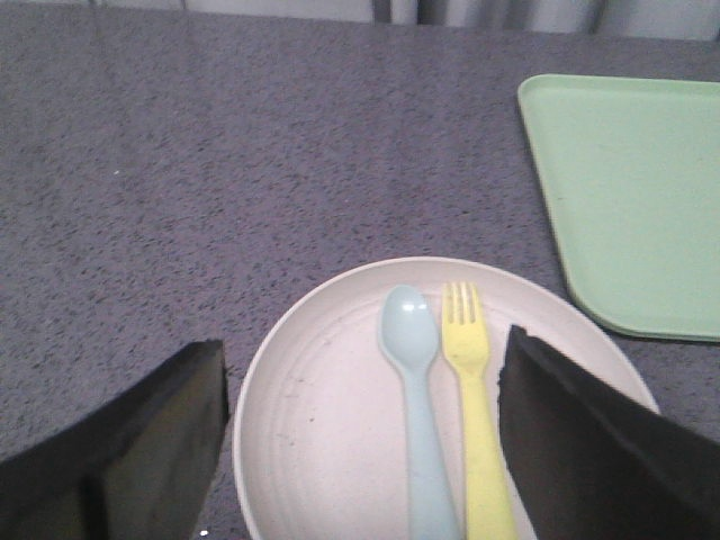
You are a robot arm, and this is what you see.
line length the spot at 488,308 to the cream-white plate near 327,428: 0.115 metres
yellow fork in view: true
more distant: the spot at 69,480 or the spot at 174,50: the spot at 174,50
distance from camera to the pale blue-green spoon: 0.280 metres
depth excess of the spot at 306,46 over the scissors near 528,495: no scissors visible
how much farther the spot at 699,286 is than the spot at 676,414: 0.053 metres
